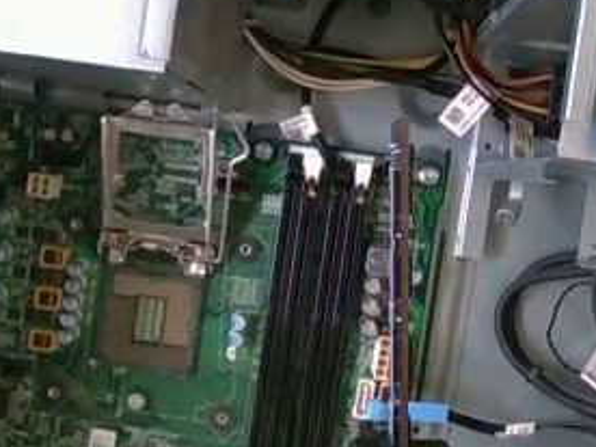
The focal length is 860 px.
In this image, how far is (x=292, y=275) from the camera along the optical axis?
14.42 inches

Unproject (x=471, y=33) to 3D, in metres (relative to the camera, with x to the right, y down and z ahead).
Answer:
(0.066, -0.072, 0.320)

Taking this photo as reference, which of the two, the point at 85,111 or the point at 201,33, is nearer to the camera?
the point at 201,33

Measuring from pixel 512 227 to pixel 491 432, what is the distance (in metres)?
0.09

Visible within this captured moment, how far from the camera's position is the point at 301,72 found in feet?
1.20

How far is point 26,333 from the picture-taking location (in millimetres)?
381

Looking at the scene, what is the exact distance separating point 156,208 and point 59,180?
0.04 m

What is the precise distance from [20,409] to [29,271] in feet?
0.20

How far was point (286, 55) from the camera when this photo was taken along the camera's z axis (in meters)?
0.36

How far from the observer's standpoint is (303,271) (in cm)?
36.6

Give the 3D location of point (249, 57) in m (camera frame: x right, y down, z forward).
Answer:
(-0.021, -0.072, 0.367)

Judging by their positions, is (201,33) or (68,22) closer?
(68,22)

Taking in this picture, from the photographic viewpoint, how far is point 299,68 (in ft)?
1.20

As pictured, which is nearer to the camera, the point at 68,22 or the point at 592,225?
the point at 68,22

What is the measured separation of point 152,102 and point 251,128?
2.01 inches

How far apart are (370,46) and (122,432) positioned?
0.662ft

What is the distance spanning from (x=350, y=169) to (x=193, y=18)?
0.12 meters

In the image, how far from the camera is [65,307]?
37.0 centimetres

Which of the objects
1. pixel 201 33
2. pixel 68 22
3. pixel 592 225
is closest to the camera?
pixel 68 22

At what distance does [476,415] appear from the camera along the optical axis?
0.39m

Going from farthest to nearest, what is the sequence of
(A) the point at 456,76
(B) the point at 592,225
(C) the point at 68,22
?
1. (A) the point at 456,76
2. (B) the point at 592,225
3. (C) the point at 68,22

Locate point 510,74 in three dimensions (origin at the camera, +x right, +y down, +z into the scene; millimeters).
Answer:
(86, -60, 338)

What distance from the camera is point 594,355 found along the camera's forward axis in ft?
1.22
